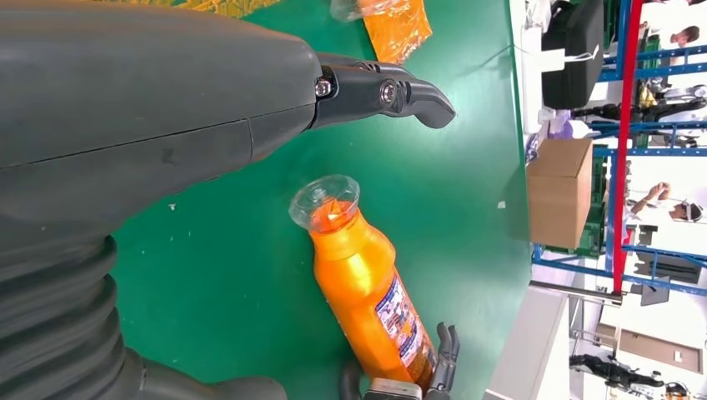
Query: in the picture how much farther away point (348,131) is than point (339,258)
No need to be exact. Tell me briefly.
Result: Along the optical axis, point (348,131) is offset behind point (339,258) by 2in.
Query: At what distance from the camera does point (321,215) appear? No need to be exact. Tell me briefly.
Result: Point (321,215) has a depth from the camera of 11in.
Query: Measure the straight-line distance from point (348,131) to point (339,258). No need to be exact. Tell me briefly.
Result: From point (348,131) to point (339,258) it is 5in.
